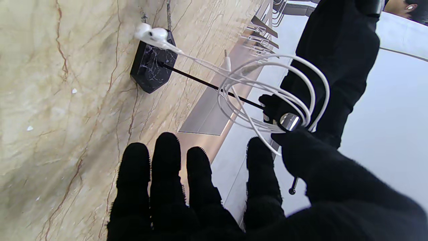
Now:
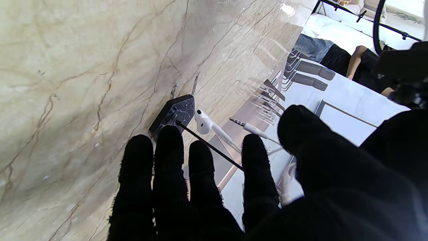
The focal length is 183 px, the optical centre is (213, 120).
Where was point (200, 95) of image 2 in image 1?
[179, 31]
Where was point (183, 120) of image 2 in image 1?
[166, 60]
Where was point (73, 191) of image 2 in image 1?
[69, 145]
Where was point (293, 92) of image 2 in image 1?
[285, 26]
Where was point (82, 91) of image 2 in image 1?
[26, 19]
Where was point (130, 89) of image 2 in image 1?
[89, 19]
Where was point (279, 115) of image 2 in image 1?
[274, 53]
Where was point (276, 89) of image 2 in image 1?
[267, 26]
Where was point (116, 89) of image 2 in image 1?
[70, 17]
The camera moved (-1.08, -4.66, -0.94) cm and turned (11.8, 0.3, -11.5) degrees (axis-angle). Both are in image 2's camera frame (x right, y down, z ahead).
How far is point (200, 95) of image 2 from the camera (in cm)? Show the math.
Same point in image 1: (179, 31)
Lens distortion: small
Corrected for the turn = (179, 31) rotated by (-11.8, -0.3, 11.5) degrees = (194, 69)
Parallax in y = 69 - 95 = -26 px
Pixels from centre = 69 - 120 = -51 px
Depth = (focal length * move down - pixels from centre * move ahead) / parallax = (183 * (-4.66) - (-51) * (-0.94)) / (-26) = (-852.78 - 47.94) / (-26) = -900.72 / (-26) = 34.6 cm
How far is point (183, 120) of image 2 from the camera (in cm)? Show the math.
Same point in image 1: (166, 60)
Lens distortion: small
Corrected for the turn = (166, 60) rotated by (-11.8, -0.3, 11.5) degrees = (176, 92)
Parallax in y = 92 - 120 = -28 px
Pixels from centre = 92 - 120 = -28 px
Depth = (focal length * move down - pixels from centre * move ahead) / parallax = (183 * (-4.66) - (-28) * (-0.94)) / (-28) = (-852.78 - 26.32) / (-28) = -879.1 / (-28) = 31.4 cm
